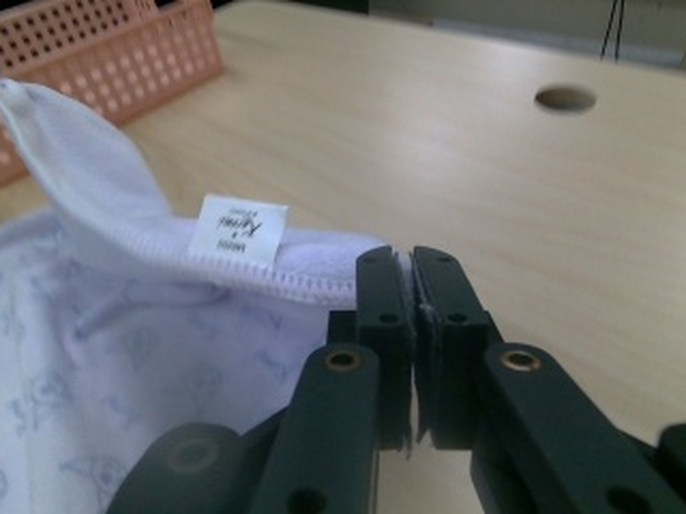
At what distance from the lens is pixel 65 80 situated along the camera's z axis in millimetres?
427

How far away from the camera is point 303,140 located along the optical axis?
0.40 metres

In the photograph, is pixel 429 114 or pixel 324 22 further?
pixel 324 22

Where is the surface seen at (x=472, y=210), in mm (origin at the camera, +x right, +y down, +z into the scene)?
(86, -31, 307)

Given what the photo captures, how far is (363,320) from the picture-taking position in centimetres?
7.9

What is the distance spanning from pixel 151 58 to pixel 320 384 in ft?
1.64

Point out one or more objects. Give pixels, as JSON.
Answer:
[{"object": "small white label", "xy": [241, 228]}]

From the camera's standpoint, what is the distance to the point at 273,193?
35.5 centimetres

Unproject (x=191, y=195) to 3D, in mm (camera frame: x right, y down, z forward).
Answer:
(-118, -48, 371)

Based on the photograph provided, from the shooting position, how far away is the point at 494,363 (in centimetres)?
6.8

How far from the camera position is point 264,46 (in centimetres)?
57.5

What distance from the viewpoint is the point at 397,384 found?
0.08m

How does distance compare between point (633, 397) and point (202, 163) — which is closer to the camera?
point (633, 397)

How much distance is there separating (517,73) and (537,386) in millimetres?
435

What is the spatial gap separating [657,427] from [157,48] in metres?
0.51

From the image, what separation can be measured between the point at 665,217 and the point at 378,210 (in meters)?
0.18

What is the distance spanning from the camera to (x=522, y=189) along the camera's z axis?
0.32m

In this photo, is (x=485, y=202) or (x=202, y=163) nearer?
(x=485, y=202)
